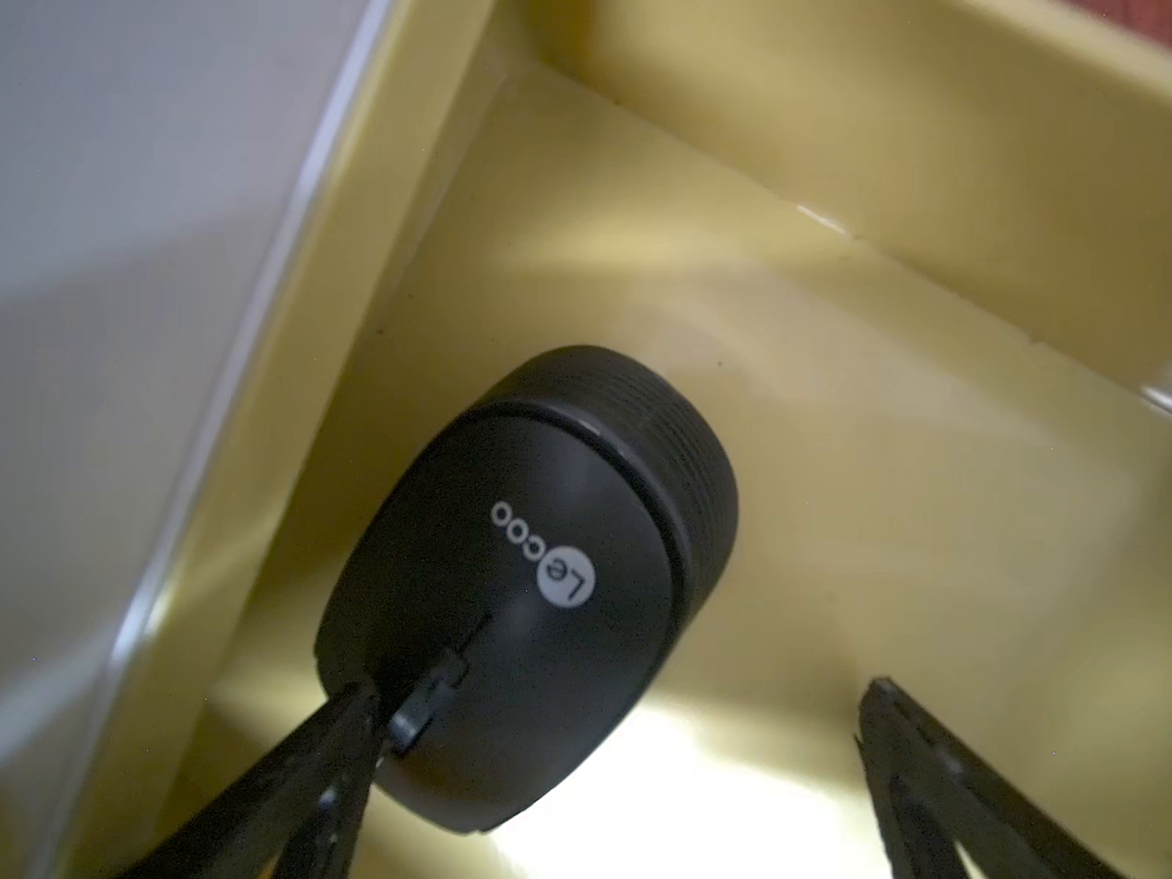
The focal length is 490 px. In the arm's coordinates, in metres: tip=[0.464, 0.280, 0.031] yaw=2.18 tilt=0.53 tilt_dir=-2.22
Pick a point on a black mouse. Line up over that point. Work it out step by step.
Black mouse: pixel (530, 609)
Where the gripper would land: (626, 713)
Offset right in the picture ≈ -0.016 m
Offset up in the picture ≈ 0.021 m
Picture right, in the arm's axes = (cos(yaw), sin(yaw)) = (cos(2.18), sin(2.18)) = (-0.572, 0.820)
Picture up, in the arm's axes = (-sin(yaw), cos(yaw)) = (-0.820, -0.572)
Move = offset right * picture right + offset up * picture up = -0.016 * (-0.572, 0.820) + 0.021 * (-0.820, -0.572) = (-0.008, -0.025) m
Target = tip + move = (0.464, 0.280) + (-0.008, -0.025) = (0.456, 0.255) m
Length of the move = sqrt((-0.008)^2 + (-0.025)^2) = 0.026 m
Lined up before the move (within 0.02 m)? 0.026 >= 0.02, so no
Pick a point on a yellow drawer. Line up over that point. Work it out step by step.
Yellow drawer: pixel (1010, 532)
Where the gripper would land: (626, 713)
Offset right in the picture ≈ 0.075 m
Offset up in the picture ≈ 0.033 m
Picture right, in the arm's axes = (cos(yaw), sin(yaw)) = (cos(2.18), sin(2.18)) = (-0.572, 0.820)
Picture up, in the arm's axes = (-sin(yaw), cos(yaw)) = (-0.820, -0.572)
Move = offset right * picture right + offset up * picture up = 0.075 * (-0.572, 0.820) + 0.033 * (-0.820, -0.572) = (-0.070, 0.043) m
Target = tip + move = (0.464, 0.280) + (-0.070, 0.043) = (0.394, 0.323) m
Length of the move = sqrt((-0.070)^2 + 0.043^2) = 0.082 m
Lined up before the move (within 0.02 m)? 0.082 >= 0.02, so no
